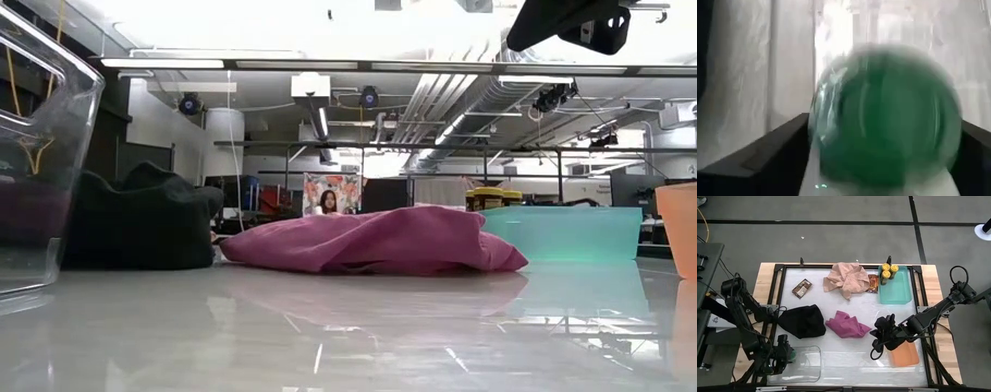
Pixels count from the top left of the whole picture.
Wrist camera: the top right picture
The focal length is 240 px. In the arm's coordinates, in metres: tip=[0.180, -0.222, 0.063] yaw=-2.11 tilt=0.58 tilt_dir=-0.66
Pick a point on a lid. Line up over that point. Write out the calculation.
Lid: pixel (886, 118)
Where the gripper would land: (877, 124)
Offset right in the image: about -0.001 m
Offset up in the image: about 0.001 m
Image right, in the arm's axes = (cos(yaw), sin(yaw)) = (cos(-2.11), sin(-2.11)) = (-0.513, -0.858)
Image up, in the arm's axes = (-sin(yaw), cos(yaw)) = (0.858, -0.513)
Move = offset right * image right + offset up * image up = -0.001 * (-0.513, -0.858) + 0.001 * (0.858, -0.513) = (0.001, 0.000) m
Goal = tip + move = (0.180, -0.222) + (0.001, 0.000) = (0.181, -0.222) m
Length of the move = sqrt(0.001^2 + 0.000^2) = 0.001 m
Lined up already (within 0.02 m)? 0.001 < 0.02, so yes
